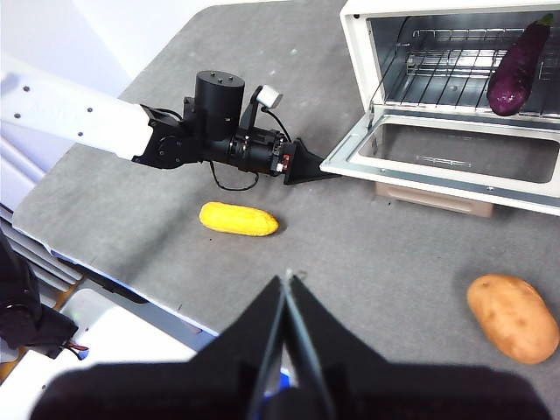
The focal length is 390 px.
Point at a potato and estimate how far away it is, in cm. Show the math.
Location: (514, 317)
Opposite edges: (486, 334), (542, 300)
Size in the image = √((542 − 486)² + (334 − 300)²) = 66 px
True size ≈ 6.0 cm
Distance = focal length × true size ÷ size in the image = 390 × 6.0 ÷ 66 = 35.5 cm
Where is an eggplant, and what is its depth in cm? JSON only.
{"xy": [510, 83], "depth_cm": 43.2}
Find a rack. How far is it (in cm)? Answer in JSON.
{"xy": [442, 69], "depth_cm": 60.5}
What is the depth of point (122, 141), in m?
0.44
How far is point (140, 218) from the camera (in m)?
0.70
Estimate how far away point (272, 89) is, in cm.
52.2
